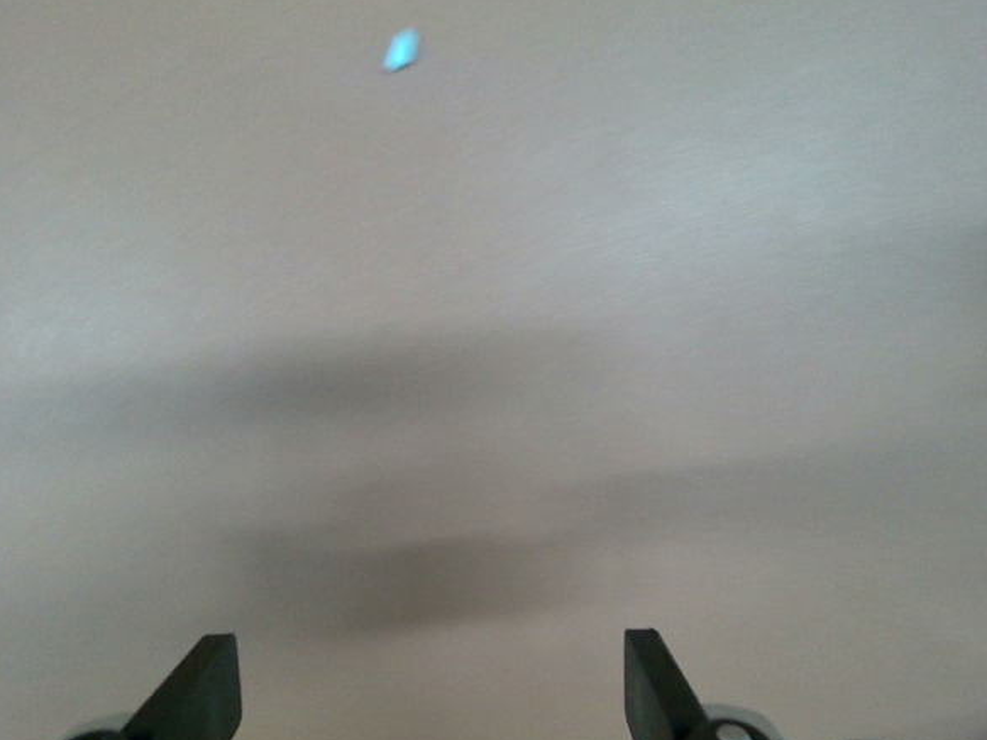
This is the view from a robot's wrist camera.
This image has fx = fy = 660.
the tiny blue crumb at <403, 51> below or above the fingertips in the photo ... above
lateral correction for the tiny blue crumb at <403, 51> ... left
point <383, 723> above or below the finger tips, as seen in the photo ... below
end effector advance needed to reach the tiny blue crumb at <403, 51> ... 92 millimeters
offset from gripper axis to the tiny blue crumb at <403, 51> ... left: 14 millimeters; up: 176 millimeters
